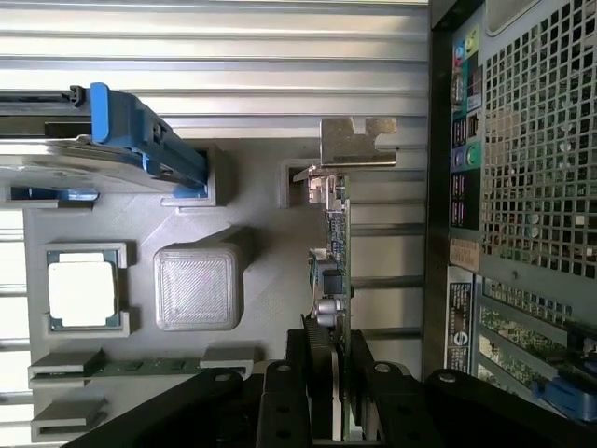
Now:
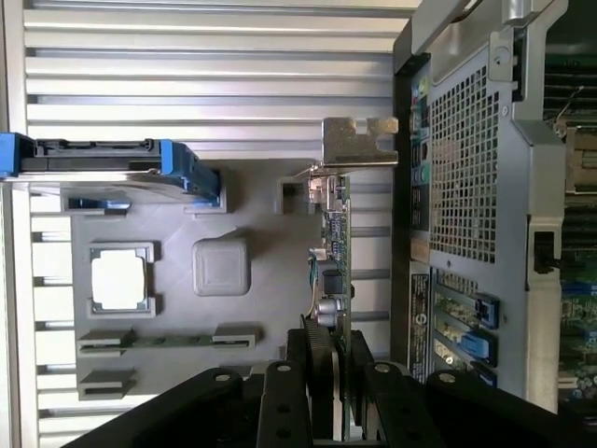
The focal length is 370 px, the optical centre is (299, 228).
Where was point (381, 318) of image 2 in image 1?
[410, 336]
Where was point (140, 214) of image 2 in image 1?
[110, 207]
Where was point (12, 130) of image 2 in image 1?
out of view
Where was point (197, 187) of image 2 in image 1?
[171, 170]
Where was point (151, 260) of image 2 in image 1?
[123, 265]
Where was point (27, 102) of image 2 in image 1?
out of view
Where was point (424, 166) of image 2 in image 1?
[473, 145]
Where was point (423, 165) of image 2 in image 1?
[470, 144]
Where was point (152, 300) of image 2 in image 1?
[125, 314]
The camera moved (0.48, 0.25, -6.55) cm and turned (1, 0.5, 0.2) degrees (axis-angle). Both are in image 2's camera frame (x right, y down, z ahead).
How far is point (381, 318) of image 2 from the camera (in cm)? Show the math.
Match in image 1: (410, 336)
Lens distortion: small
Corrected for the turn = (410, 336) rotated by (-1, -0.5, -0.2) degrees = (407, 342)
Parallax in x = 407 - 381 = 26 px
Pixels from centre = 407 - 299 = 108 px
Depth = (focal length * move right - pixels from centre * move ahead) / parallax = (370 * 0.48 - 108 * (-6.55)) / 26 = (177.6 - (-707.4)) / 26 = 885 / 26 = 34.0 cm
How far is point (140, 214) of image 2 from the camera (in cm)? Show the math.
Match in image 1: (110, 207)
Lens distortion: small
Corrected for the turn = (110, 207) rotated by (-1, -0.5, -0.2) degrees = (106, 214)
Parallax in x = 106 - 140 = -34 px
Pixels from centre = 106 - 299 = -193 px
Depth = (focal length * move right - pixels from centre * move ahead) / parallax = (370 * 0.48 - (-193) * (-6.55)) / (-34) = (177.6 - 1264.15) / (-34) = -1086.55 / (-34) = 32.0 cm
